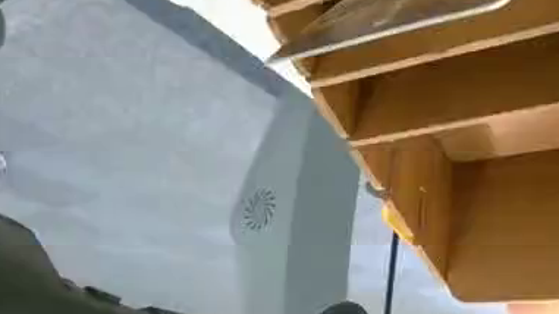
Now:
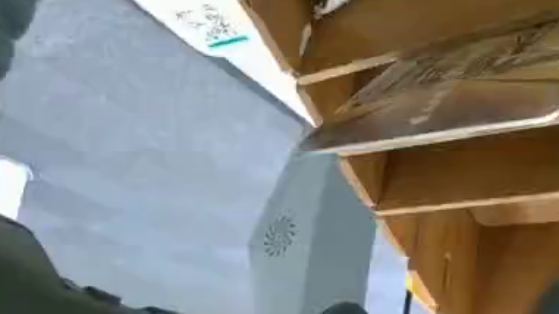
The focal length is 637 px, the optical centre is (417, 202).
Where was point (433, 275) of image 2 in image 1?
[409, 207]
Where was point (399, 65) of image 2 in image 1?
out of view
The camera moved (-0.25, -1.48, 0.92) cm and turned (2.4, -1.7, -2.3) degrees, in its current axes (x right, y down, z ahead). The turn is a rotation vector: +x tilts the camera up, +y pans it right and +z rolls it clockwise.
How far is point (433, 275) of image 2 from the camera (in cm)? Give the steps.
In image 1: (409, 207)
Lens distortion: small
With the camera's turn undone = (409, 207) rotated by (-2.4, 1.7, 2.3) degrees = (427, 234)
Parallax in y = 234 - 275 = -41 px
Pixels from centre = 234 - 202 = 32 px
Depth = (focal length * move down - pixels from centre * move ahead) / parallax = (637 * (-1.48) - 32 * 0.92) / (-41) = (-942.76 - 29.44) / (-41) = -972.2 / (-41) = 23.7 cm
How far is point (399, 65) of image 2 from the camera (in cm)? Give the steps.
In image 1: out of view, so can't triangulate
Estimated depth: about 15.7 cm
